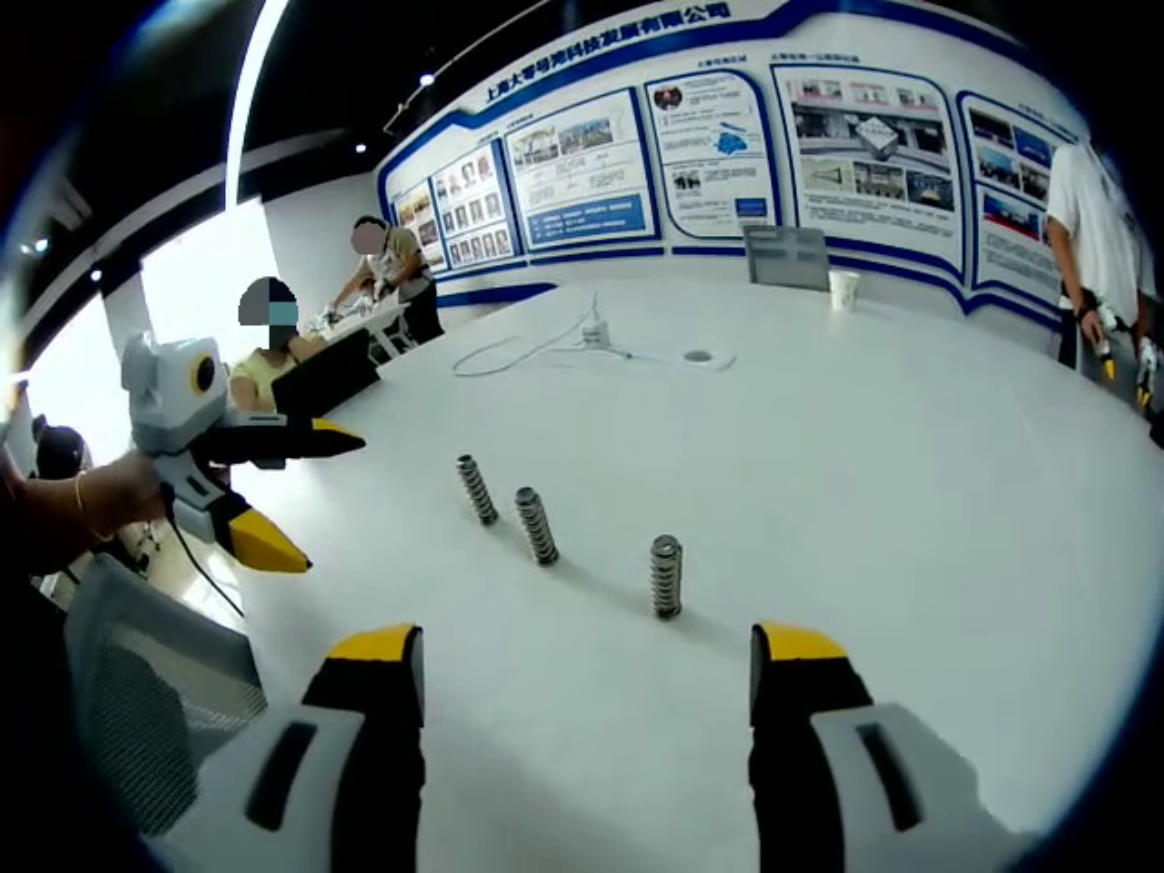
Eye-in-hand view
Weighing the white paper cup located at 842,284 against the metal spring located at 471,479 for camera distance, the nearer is the metal spring.
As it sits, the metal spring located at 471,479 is 5.6 centimeters tall.
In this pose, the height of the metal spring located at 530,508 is 5.6 centimeters.
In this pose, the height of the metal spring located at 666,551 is 5.6 centimeters.
